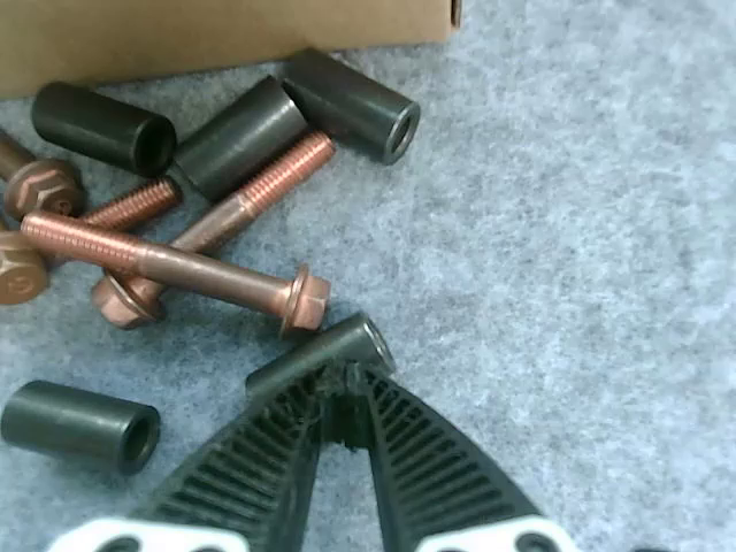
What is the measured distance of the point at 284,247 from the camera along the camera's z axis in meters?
0.14

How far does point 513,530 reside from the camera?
74 mm

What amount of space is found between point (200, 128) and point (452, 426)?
0.10 metres

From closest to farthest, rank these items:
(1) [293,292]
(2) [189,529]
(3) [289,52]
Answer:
(2) [189,529] → (1) [293,292] → (3) [289,52]

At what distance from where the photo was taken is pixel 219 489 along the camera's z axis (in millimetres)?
85

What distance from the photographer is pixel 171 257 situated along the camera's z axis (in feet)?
0.42

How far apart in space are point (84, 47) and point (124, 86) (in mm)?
16

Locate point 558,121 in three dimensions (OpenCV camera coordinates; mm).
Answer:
(47, -42, 140)

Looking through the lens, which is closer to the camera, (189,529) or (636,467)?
(189,529)

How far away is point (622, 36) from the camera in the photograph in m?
0.14

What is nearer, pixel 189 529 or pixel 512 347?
pixel 189 529

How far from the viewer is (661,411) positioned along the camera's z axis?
128 mm

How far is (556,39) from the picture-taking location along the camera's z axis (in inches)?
5.63

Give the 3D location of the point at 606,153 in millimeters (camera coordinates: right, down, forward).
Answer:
(59, -32, 137)

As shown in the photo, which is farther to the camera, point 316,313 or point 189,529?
point 316,313

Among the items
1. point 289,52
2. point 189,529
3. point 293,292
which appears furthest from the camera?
point 289,52

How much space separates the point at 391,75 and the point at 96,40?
0.262ft

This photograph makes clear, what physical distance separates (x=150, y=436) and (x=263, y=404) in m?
0.05

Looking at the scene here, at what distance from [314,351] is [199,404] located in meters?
0.04

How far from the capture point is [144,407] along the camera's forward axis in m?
0.13

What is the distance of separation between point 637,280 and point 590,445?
0.142 ft

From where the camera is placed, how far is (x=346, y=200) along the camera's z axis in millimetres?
143

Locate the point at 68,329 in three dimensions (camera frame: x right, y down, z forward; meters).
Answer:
(-0.088, 0.015, 0.147)
